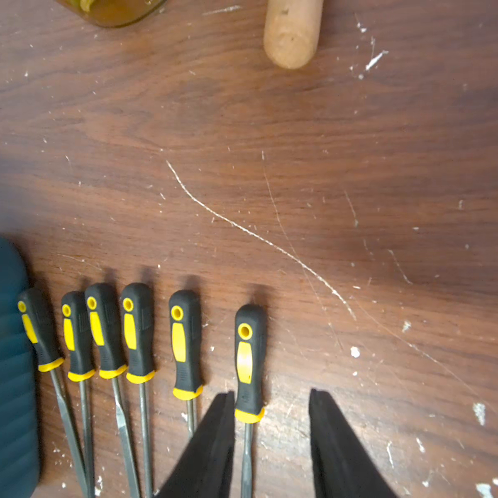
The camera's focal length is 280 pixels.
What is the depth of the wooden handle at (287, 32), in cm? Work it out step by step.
True size ≈ 2.3 cm
Opposite edges: (265, 30), (319, 36)
Size in pixels = √((319 − 265)² + (36 − 30)²) = 54 px
Depth = focal length × true size / size in pixels = 280 × 2.3 / 54 = 11.9 cm
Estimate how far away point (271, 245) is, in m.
0.160
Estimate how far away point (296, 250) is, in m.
0.156
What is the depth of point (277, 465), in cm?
16.5
